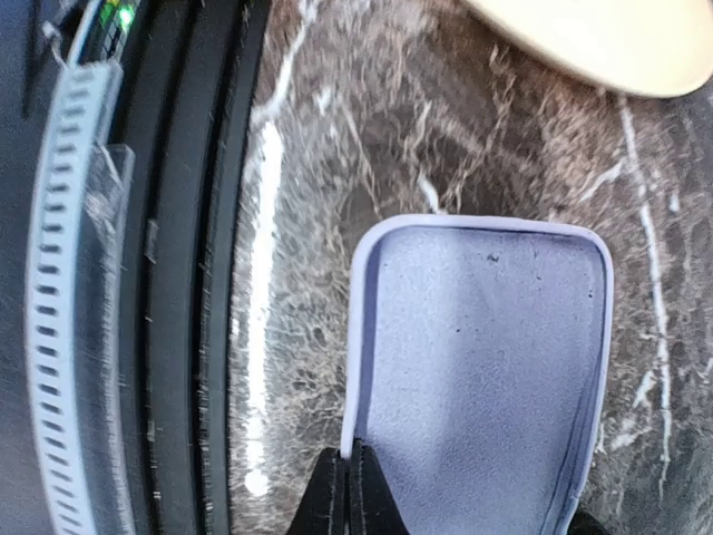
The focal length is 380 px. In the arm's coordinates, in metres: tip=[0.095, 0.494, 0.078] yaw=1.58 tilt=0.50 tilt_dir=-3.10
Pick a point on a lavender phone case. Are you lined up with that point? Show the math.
Lavender phone case: pixel (478, 357)
Where the gripper would land: (350, 424)
Gap right in the image ≈ 0.045 m
Gap up in the image ≈ 0.023 m
Image right, in the arm's axes = (cos(yaw), sin(yaw)) = (cos(1.58), sin(1.58)) = (-0.009, 1.000)
Image up, in the arm's axes = (-sin(yaw), cos(yaw)) = (-1.000, -0.009)
Move = gap right × image right + gap up × image up = 0.045 × (-0.009, 1.000) + 0.023 × (-1.000, -0.009) = (-0.023, 0.045) m
Goal = tip + move = (0.095, 0.494) + (-0.023, 0.045) = (0.072, 0.539) m
Length of the move = √((-0.023)² + 0.045²) = 0.051 m
Lined up (within 0.02 m)? 0.051 ≥ 0.02, so no
